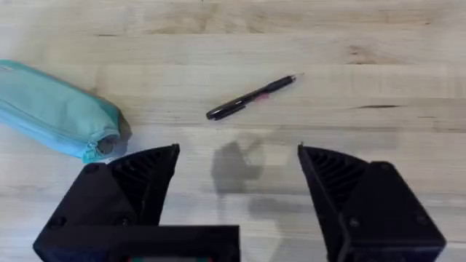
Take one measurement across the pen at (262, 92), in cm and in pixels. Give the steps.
Real size ≈ 13.4 cm
Endpoints: (208, 118), (296, 77)
Apparent size = √((296 - 208)² + (118 - 77)²) = 97 px
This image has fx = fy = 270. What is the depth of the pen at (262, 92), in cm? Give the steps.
Distance = focal length · real size / apparent size = 270 · 13.4 / 97 = 37.3 cm
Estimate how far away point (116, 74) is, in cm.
39.6
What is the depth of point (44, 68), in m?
0.407
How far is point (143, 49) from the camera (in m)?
0.395
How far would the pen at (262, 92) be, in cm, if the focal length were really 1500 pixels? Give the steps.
Distance = focal length · real size / apparent size = 1500 · 13.4 / 97 = 207.2 cm
